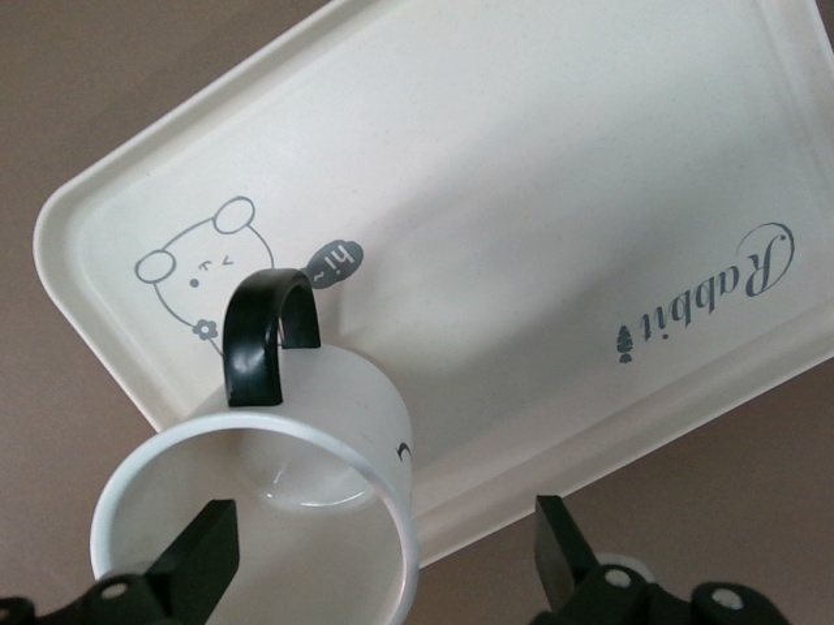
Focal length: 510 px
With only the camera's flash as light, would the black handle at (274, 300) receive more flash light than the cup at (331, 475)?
yes
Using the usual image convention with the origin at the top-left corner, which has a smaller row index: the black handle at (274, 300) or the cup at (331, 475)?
the black handle
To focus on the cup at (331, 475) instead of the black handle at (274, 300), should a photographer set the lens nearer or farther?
farther
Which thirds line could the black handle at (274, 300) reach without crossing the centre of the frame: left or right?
left
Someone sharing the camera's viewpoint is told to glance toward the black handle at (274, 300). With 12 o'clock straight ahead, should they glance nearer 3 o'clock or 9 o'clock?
9 o'clock
